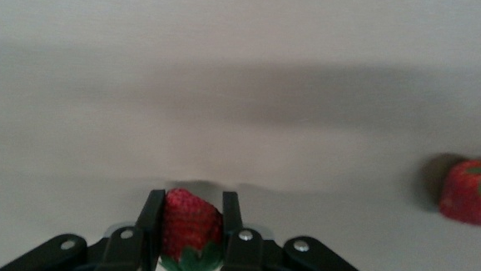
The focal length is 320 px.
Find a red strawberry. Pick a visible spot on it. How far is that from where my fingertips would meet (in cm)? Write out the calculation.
Where the fingertips would meet: at (195, 210), depth ≈ 16.4 cm
Red strawberry: at (459, 204), depth ≈ 15.1 cm
Forward = object depth − fingertip depth = 15.1 − 16.4 = -1.3 cm
Right of the fingertips ≈ 12.6 cm
Down from the fingertips ≈ -0.7 cm
Total distance = √(forward² + right² + down²) = √((-1.3)² + 12.6² + (-0.7)²) = 12.7 cm
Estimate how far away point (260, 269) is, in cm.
9.4
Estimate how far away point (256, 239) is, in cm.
11.5
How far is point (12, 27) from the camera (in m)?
0.15
